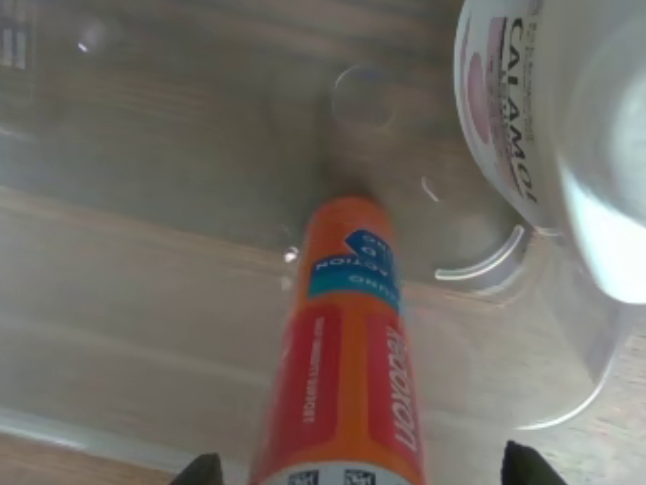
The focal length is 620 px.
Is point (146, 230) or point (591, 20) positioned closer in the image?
point (591, 20)

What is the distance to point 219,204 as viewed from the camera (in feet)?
0.671

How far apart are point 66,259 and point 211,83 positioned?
8.1cm

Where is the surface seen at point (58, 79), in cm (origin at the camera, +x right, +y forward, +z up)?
(-8.3, 19.7, 5.1)

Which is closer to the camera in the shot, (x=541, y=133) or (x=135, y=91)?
(x=541, y=133)

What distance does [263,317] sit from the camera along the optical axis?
0.215 m

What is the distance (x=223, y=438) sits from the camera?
232 millimetres

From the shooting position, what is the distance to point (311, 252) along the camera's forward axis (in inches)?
6.23

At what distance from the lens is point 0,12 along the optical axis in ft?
0.632

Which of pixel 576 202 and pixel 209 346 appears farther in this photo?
pixel 209 346

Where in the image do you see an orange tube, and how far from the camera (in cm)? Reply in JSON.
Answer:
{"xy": [347, 359], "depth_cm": 10.0}

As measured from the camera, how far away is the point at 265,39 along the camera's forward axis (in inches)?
7.39

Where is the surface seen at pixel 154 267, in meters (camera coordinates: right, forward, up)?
(-0.058, 0.214, -0.009)

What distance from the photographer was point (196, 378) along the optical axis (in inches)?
8.87

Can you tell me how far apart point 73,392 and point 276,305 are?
87 millimetres

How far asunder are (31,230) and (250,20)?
0.103 meters

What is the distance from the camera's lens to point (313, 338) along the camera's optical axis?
0.361ft

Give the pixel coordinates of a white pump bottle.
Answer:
[612, 110]
